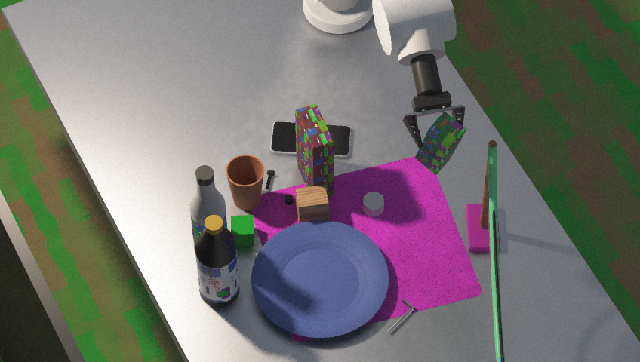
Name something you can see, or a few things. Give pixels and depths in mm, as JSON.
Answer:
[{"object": "cylinder", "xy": [373, 204], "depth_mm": 3560}, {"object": "plate", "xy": [320, 279], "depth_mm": 3498}]

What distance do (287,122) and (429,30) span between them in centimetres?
46.3

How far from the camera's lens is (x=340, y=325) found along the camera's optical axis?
3.437 meters

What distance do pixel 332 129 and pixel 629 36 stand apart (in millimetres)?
1293

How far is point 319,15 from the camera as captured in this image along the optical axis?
3782 millimetres

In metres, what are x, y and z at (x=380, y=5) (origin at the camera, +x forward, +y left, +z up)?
(3.313, -0.097, 0.284)

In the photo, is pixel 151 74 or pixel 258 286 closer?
pixel 258 286

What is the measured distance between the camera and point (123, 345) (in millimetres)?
4284

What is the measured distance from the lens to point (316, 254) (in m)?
3.527

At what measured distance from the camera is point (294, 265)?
3515 millimetres

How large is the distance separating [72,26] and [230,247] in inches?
27.03

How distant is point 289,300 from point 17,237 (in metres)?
0.524

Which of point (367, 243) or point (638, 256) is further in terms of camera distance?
point (638, 256)

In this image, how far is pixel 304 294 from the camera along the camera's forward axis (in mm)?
3482

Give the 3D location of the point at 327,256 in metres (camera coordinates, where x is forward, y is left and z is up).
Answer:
(3.525, -0.014, -0.129)

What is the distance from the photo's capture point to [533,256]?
138.86 inches

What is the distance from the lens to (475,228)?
3.543m
